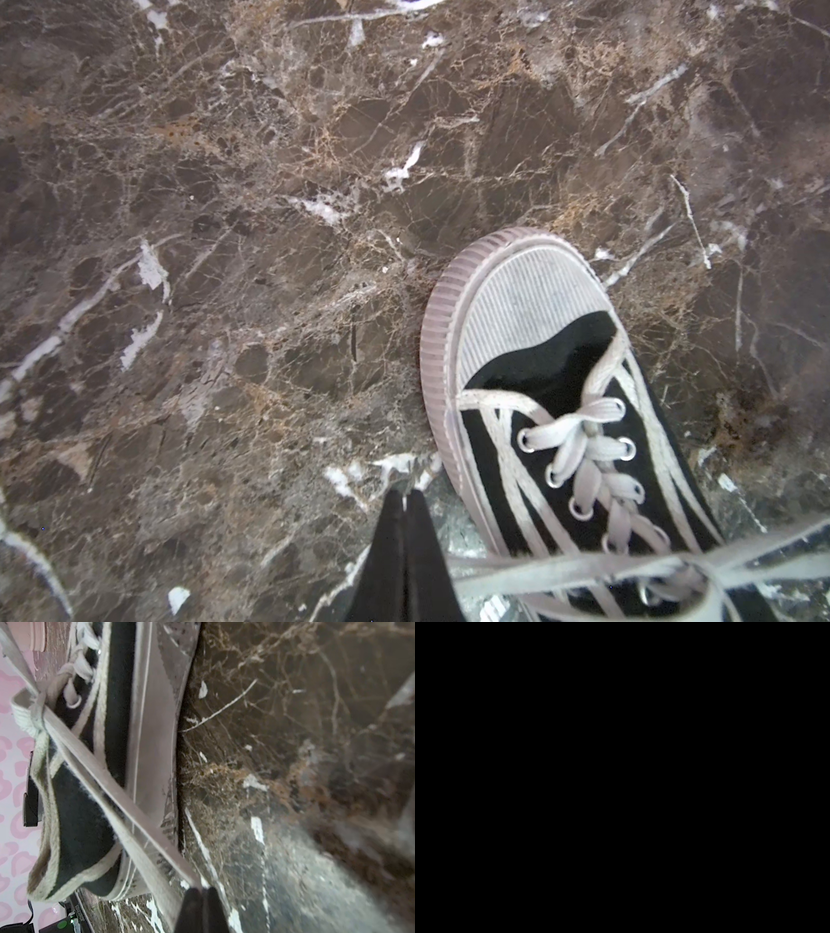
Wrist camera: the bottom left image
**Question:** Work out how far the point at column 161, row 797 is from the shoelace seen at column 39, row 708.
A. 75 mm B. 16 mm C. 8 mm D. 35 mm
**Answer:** A

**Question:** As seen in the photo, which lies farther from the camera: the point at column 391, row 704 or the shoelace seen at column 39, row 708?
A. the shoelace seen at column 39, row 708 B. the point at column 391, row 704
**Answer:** A

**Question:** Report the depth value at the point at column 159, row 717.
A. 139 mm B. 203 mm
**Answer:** A

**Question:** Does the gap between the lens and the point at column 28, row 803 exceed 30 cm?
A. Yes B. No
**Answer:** A

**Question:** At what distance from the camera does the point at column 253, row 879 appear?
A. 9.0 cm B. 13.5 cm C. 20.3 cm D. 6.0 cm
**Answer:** B

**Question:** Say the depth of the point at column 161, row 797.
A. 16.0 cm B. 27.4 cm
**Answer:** A

